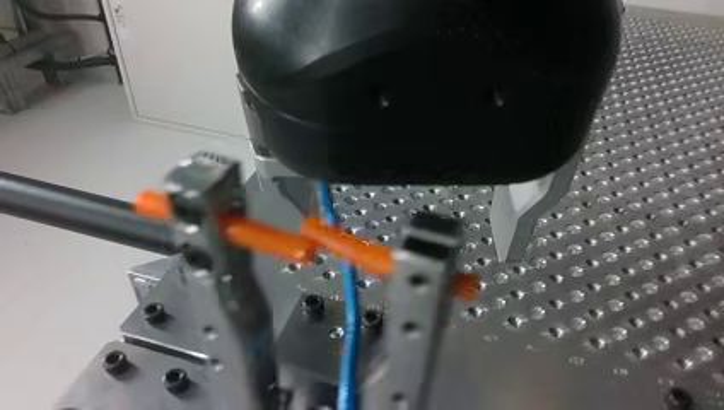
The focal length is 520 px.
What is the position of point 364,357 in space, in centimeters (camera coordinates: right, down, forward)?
(-0.2, 6.2, 23.7)

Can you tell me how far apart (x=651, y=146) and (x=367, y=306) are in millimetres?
291

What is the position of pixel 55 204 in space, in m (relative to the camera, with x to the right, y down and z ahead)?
(-0.219, -0.012, 0.364)

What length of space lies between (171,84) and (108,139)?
0.269 m

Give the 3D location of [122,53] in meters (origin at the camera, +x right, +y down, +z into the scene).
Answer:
(-0.755, -0.514, 1.600)

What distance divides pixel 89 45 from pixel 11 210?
5.814 ft

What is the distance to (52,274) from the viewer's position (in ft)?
3.988

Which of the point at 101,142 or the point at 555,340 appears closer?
the point at 555,340

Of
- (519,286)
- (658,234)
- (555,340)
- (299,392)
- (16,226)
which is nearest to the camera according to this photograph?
(299,392)

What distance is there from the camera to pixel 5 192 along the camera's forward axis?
372mm

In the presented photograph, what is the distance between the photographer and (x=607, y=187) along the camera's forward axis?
0.366 m

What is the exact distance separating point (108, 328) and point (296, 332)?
1.023 metres

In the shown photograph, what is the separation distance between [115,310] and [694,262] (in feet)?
3.727

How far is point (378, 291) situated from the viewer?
276 mm

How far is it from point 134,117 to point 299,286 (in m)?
1.694

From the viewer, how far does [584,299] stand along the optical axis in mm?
281

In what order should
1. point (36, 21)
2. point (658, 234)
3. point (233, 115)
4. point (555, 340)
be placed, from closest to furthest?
point (555, 340)
point (658, 234)
point (233, 115)
point (36, 21)

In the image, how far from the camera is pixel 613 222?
335 millimetres

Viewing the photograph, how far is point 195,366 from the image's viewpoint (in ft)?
0.762

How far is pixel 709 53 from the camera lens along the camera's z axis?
59.0 cm

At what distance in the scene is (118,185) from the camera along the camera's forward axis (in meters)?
1.468

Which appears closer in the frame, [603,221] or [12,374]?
[603,221]
